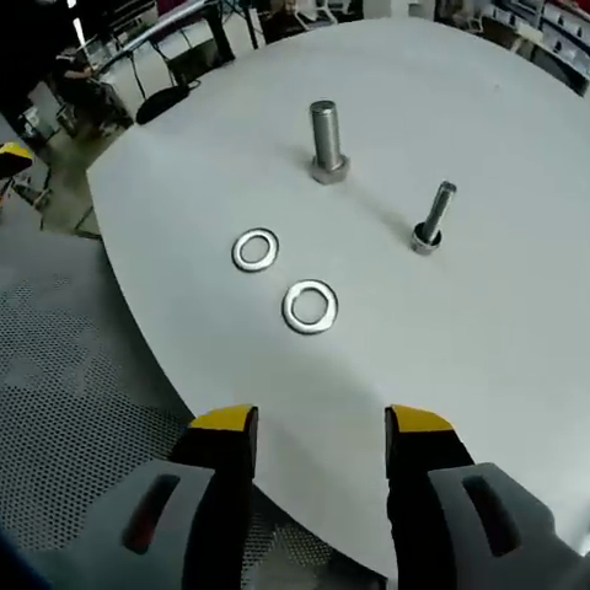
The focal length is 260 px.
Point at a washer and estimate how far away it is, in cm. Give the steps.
Location: (305, 285)
Edges: (283, 307), (337, 307)
Span in pixels = 337 - 283 = 54 px
True span ~ 3.4 cm
Distance from the camera = focal length * true span / span in pixels = 260 * 3.4 / 54 = 16.4 cm
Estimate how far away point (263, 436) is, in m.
0.141
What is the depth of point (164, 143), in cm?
27.2
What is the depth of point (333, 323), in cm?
16.0
